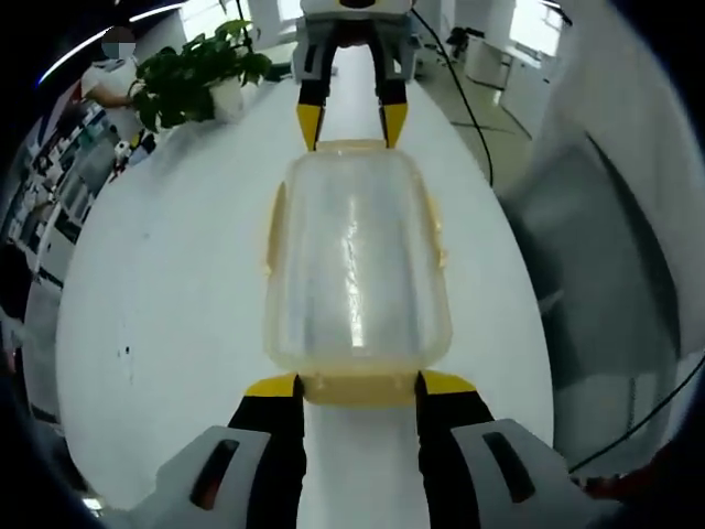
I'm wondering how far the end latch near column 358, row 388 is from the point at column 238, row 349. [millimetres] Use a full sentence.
From the point at column 238, row 349 to the end latch near column 358, row 388 it is 173 mm.
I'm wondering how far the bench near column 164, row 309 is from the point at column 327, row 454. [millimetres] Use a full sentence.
From the point at column 327, row 454 to the bench near column 164, row 309 it is 280 mm.
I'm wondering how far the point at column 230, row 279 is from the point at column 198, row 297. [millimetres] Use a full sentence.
From the point at column 198, row 297 to the point at column 230, row 279 it is 54 mm.
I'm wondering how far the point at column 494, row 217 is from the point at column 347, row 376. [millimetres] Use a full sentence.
From the point at column 347, row 376 to the point at column 494, row 217 it is 291 mm.
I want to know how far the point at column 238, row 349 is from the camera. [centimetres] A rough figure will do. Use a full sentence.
In this image, the depth of the point at column 238, row 349 is roughly 22 cm.
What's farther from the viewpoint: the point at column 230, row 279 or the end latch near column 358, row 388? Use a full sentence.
When the point at column 230, row 279 and the end latch near column 358, row 388 are compared by camera distance, the farther is the point at column 230, row 279.
